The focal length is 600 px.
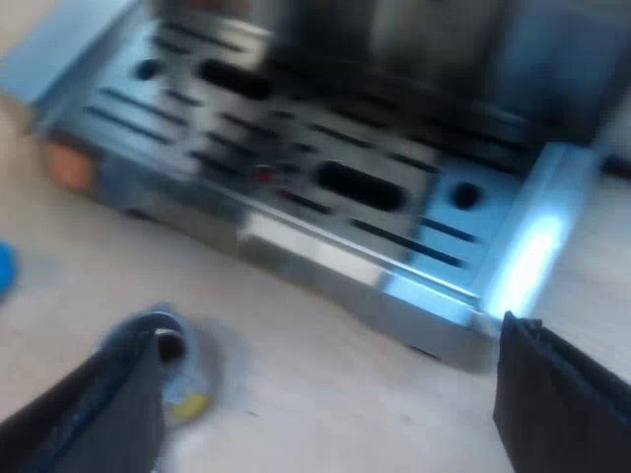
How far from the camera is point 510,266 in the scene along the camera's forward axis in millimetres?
307

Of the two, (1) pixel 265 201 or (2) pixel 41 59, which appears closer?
(1) pixel 265 201

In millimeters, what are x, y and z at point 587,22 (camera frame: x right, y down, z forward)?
(124, -106, 286)

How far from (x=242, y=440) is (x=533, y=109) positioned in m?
0.250

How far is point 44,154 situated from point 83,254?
6.9 centimetres

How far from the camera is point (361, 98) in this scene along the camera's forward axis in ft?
1.225

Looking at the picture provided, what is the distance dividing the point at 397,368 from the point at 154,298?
15.8 cm

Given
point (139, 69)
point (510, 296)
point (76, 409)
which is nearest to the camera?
point (76, 409)

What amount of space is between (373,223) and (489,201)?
64mm

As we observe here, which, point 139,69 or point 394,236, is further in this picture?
point 139,69

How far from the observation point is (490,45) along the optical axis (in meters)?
0.327

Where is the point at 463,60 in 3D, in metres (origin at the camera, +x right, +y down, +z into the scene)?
(0.079, -0.106, 0.342)

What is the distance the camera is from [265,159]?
35.9 cm

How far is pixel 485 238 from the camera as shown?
31.8 cm

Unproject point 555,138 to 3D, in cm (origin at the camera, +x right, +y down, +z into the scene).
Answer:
(13.1, -6.2, 34.4)

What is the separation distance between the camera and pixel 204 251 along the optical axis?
0.396 m

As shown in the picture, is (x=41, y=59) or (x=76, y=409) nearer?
(x=76, y=409)

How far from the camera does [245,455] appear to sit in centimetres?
33.4

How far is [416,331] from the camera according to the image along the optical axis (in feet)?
1.072

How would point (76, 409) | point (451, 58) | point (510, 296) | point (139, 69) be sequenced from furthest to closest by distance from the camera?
point (139, 69)
point (451, 58)
point (510, 296)
point (76, 409)

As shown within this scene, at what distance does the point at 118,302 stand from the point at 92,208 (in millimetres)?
77

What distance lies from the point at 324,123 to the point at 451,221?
0.101 metres

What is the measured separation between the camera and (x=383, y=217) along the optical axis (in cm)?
33.3
